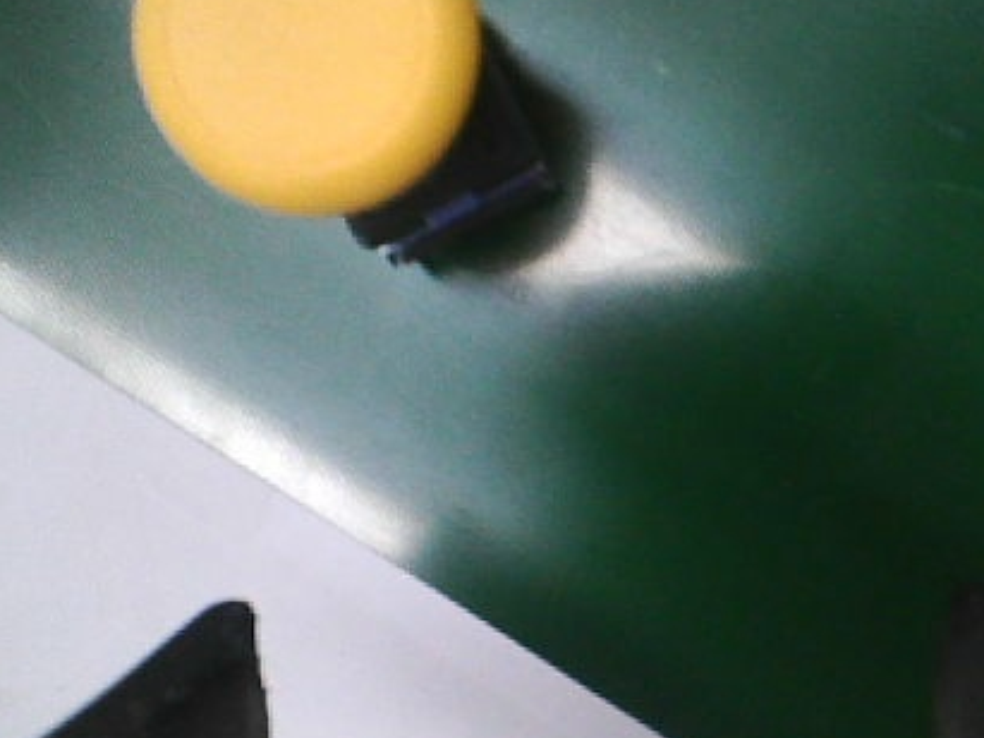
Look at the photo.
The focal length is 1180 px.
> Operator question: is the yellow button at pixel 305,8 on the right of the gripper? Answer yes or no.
No.
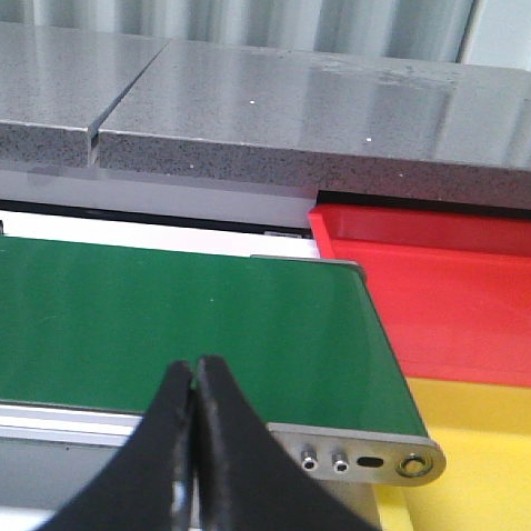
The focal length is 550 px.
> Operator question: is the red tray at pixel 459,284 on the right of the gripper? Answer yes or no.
Yes.
